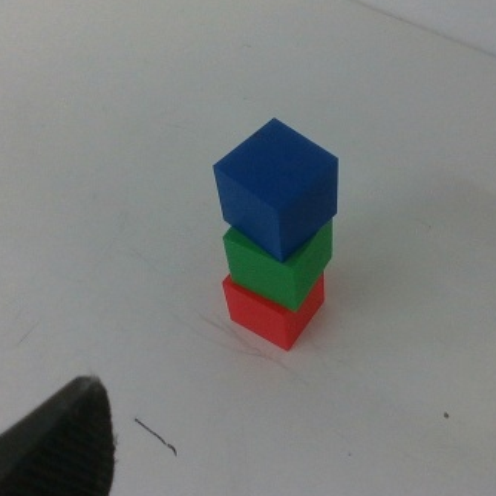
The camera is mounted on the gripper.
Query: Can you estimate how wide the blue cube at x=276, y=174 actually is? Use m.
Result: 0.071 m
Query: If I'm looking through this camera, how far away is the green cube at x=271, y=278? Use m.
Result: 0.417 m
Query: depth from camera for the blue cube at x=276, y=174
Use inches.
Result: 14.4 in
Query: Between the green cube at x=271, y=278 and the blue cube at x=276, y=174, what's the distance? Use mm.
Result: 79 mm
